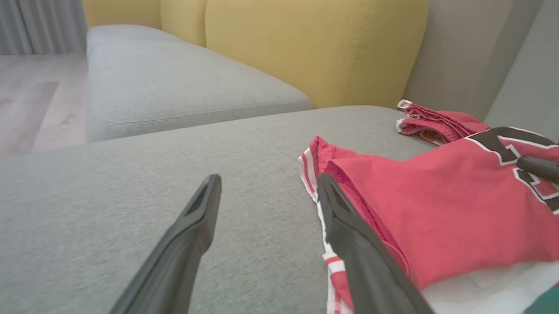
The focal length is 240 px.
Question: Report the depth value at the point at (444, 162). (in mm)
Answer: 197

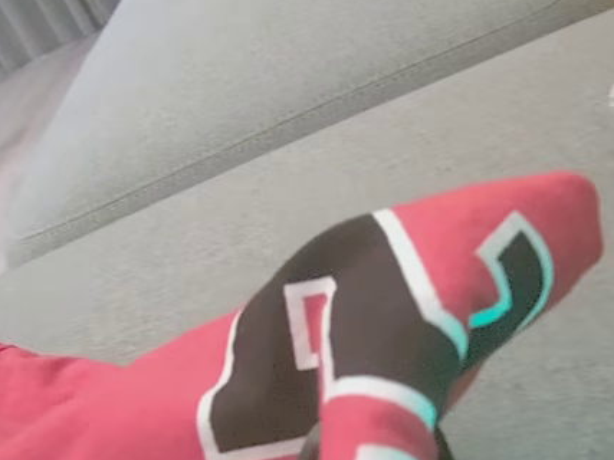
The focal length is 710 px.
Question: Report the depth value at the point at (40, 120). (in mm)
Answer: 2508

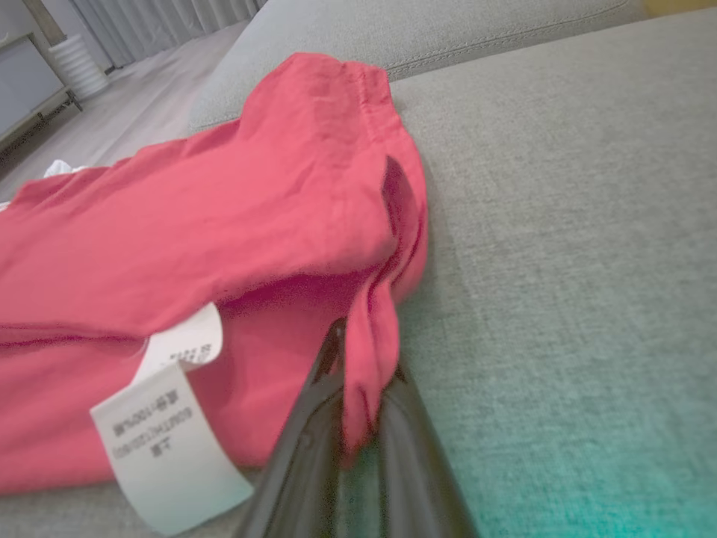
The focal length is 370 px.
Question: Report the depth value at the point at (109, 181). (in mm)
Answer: 225

